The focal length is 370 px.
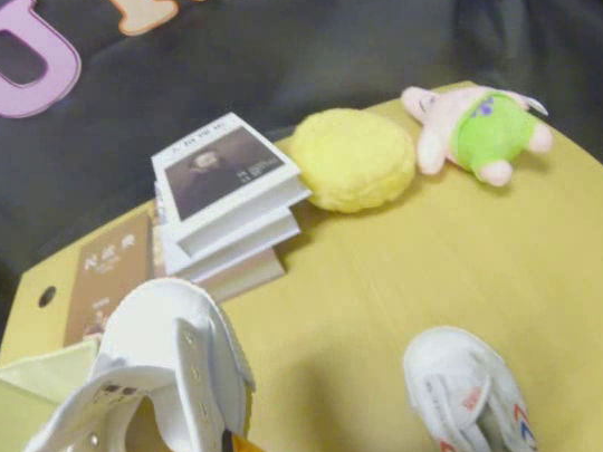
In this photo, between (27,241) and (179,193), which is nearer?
(179,193)

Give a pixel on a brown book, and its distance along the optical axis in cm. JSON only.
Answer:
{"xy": [107, 277], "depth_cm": 49.4}

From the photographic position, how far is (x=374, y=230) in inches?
18.05

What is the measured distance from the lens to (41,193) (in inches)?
27.92

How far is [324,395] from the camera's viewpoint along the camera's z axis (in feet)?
1.055

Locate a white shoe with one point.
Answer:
(151,376)

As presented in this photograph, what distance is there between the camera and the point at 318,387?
329 mm

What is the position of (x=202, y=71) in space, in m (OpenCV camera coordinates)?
(-0.169, -0.358, 0.650)

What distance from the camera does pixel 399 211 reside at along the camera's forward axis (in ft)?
1.539

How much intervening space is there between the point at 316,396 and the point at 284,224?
0.733 feet

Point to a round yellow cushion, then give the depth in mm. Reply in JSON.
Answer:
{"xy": [353, 160], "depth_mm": 427}

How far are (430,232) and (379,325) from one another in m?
0.149

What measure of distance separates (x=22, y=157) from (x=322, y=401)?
0.811m

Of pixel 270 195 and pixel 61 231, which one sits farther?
pixel 61 231

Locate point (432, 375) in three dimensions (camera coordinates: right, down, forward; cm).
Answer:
(11.5, 13.1, 26.6)

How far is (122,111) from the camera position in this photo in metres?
0.661

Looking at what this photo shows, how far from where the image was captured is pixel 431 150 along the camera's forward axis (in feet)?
1.543

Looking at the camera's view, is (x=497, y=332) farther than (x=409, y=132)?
No

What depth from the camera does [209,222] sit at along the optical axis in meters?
0.392

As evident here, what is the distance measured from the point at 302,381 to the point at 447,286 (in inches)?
7.59

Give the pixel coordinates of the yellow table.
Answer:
(565, 267)
